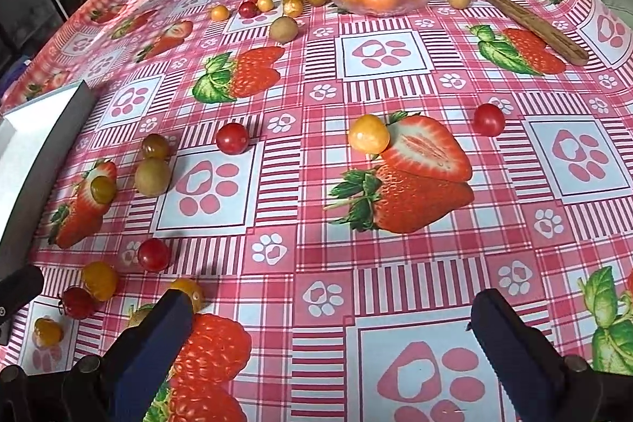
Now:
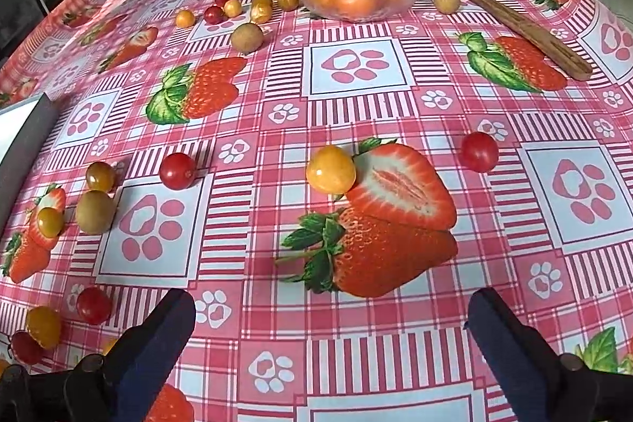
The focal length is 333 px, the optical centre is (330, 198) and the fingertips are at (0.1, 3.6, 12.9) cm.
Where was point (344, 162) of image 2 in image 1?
[379, 128]
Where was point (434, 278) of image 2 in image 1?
[456, 218]
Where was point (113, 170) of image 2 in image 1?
[166, 142]
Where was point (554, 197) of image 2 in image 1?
[554, 159]
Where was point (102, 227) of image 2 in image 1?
[160, 190]
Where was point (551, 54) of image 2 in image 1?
[552, 43]
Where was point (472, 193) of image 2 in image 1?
[484, 154]
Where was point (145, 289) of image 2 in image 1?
[205, 238]
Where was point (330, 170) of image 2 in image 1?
[369, 132]
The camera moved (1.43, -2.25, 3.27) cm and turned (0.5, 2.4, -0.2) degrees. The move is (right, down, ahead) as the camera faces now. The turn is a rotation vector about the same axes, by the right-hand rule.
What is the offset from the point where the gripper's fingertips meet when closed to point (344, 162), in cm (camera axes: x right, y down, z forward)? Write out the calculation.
Same point in image 1: (379, 128)
Lens distortion: too large to triangulate
Estimated depth ≈ 15.7 cm
Right of the camera = (x - centre x) × depth / focal length = (344 - 330) × 15.7 / 333 = 0.7 cm
Down from the camera = (y - centre y) × depth / focal length = (162 - 198) × 15.7 / 333 = -1.7 cm
Offset = (right, down, depth) - fingertips = (0.7, -1.7, 15.7) - (0.1, 3.6, 12.9) = (0.6, -5.3, 2.8) cm
If I closed now, would that point be between the fingertips? no
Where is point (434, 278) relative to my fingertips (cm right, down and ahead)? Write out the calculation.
Same point in image 1: (456, 218)
Lens distortion: small
Without the rotation = (456, 218) rotated by (-0.5, -2.4, 0.2) degrees = (440, 221)
Disparity in y = 221 - 278 = -57 px
Pixels from centre = 221 - 198 = 23 px
Depth = (focal length × move down - pixels from centre × move ahead) / disparity = (333 × (-2.25) - 23 × 3.27) / (-57) = (-749.25 - 75.21) / (-57) = -824.46 / (-57) = 14.5 cm
Right of the camera ≈ 4.8 cm
Down from the camera ≈ 3.7 cm
Offset = (right, down, depth) - fingertips = (4.8, 3.7, 14.5) - (0.1, 3.6, 12.9) = (4.7, 0.1, 1.6) cm
If I closed now, would that point be between the fingertips? maybe
